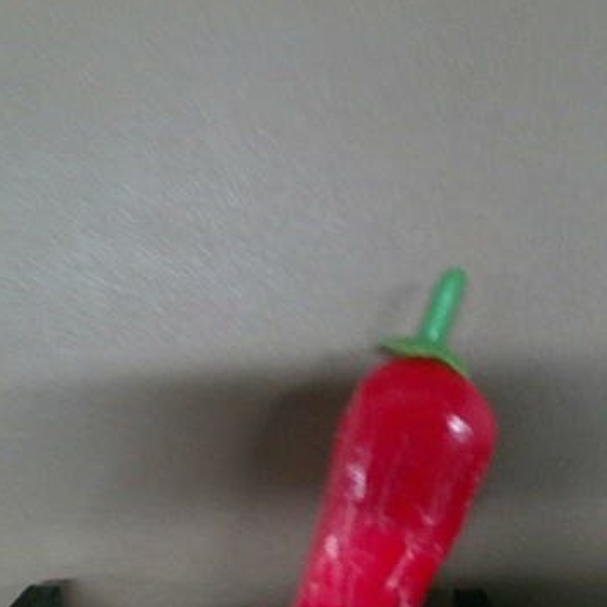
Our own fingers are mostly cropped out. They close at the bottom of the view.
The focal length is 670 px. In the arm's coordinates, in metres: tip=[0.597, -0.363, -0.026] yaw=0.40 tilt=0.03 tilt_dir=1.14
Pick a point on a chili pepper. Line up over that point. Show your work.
Chili pepper: pixel (419, 430)
Going straight down, the gripper lands at: (259, 603)
Gap right in the image ≈ 0.033 m
Gap up in the image ≈ 0.049 m
Image right, in the arm's axes = (cos(yaw), sin(yaw)) = (cos(0.40), sin(0.40)) = (0.921, 0.389)
Image up, in the arm's axes = (-sin(yaw), cos(yaw)) = (-0.389, 0.921)
Move = gap right * image right + gap up * image up = 0.033 * (0.921, 0.389) + 0.049 * (-0.389, 0.921) = (0.011, 0.058) m
Target = tip + move = (0.597, -0.363) + (0.011, 0.058) = (0.608, -0.305) m
Distance to move = sqrt(0.011^2 + 0.058^2) = 0.059 m
Lined up already (within 0.02 m)? 0.059 >= 0.02, so no
